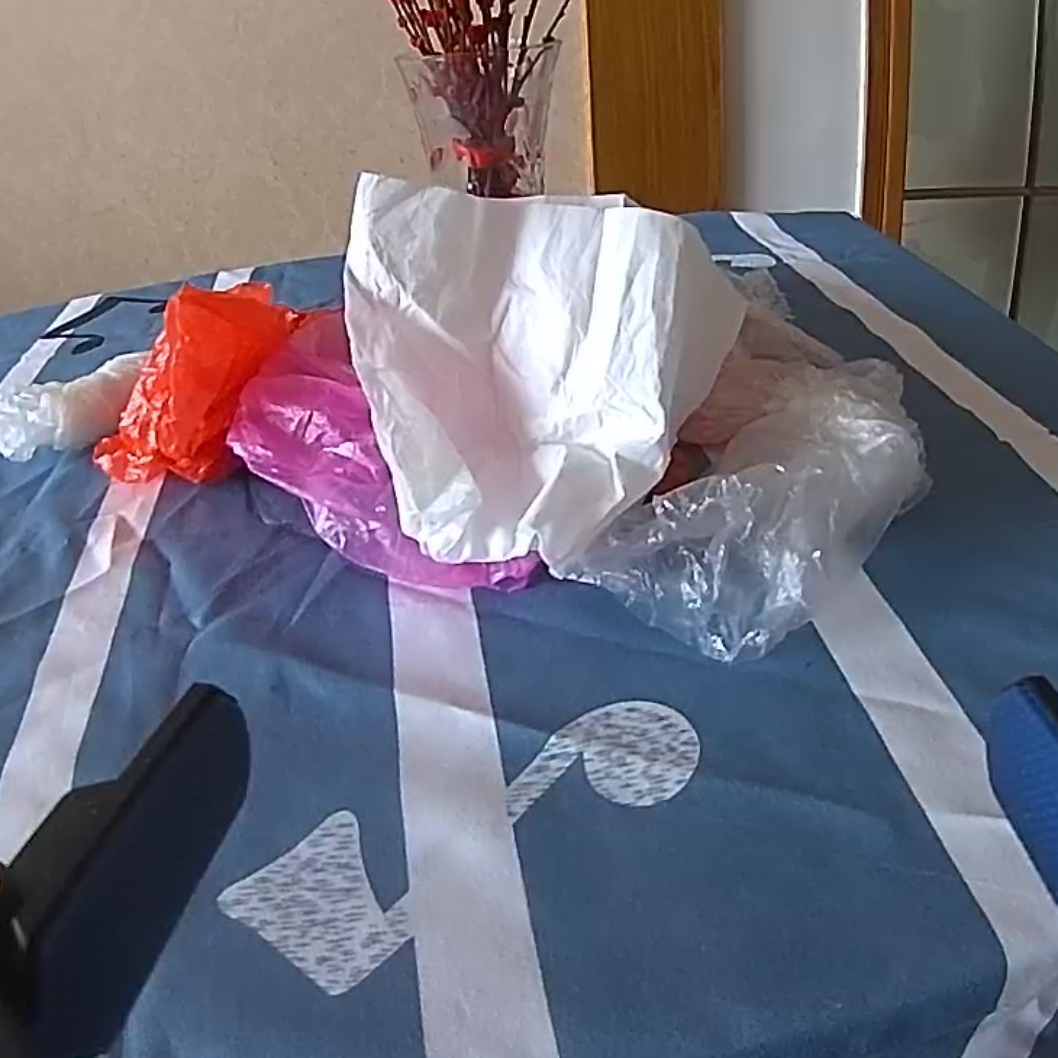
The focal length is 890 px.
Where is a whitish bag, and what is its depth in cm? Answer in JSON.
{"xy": [536, 347], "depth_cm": 29.3}
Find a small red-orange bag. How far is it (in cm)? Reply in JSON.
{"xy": [213, 341], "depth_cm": 29.2}
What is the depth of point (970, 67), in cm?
137.0
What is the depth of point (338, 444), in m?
0.290
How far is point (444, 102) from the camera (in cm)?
65.2
